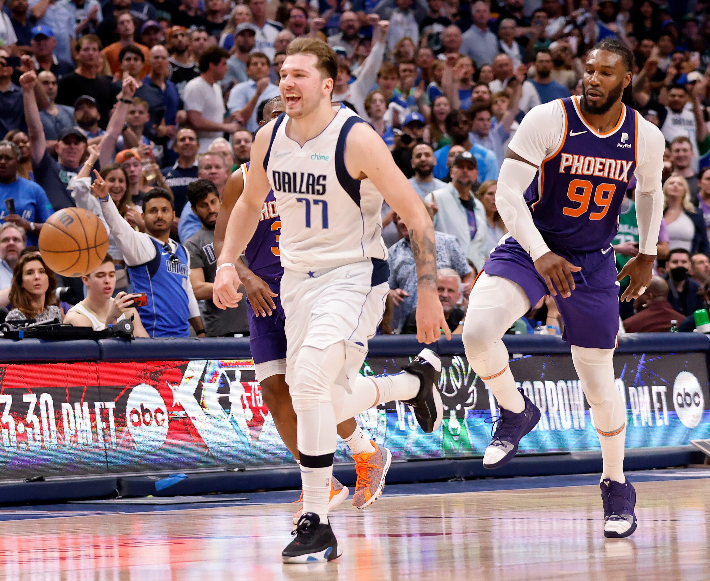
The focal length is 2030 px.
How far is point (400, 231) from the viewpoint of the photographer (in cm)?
2131

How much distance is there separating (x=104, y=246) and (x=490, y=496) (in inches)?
153

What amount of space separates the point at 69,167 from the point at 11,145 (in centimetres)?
146

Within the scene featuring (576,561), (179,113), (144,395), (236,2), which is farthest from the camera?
(236,2)

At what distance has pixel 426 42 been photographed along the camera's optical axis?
109ft

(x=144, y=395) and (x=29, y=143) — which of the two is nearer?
(x=144, y=395)

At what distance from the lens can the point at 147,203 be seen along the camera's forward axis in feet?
60.0

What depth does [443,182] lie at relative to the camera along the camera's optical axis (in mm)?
23766

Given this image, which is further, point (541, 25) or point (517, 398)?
point (541, 25)

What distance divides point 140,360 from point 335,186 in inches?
251

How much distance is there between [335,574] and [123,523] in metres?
4.62

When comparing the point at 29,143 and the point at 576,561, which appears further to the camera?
the point at 29,143

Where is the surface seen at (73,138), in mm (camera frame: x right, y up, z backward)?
(-2922, 1584, -21141)

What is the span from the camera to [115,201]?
19.2 metres

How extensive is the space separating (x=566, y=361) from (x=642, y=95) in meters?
14.8

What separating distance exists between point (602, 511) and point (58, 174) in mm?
10135

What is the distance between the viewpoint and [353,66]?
101 ft

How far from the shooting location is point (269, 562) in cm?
883

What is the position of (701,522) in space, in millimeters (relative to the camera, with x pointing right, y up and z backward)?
(1851, -1241, -10867)

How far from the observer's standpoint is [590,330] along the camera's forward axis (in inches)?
432

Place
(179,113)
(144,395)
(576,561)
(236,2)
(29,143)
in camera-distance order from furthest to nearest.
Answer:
(236,2) → (179,113) → (29,143) → (144,395) → (576,561)

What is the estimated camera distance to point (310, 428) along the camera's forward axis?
9.12 m

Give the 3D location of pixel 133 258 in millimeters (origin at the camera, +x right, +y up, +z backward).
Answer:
(-1908, 278, -17500)
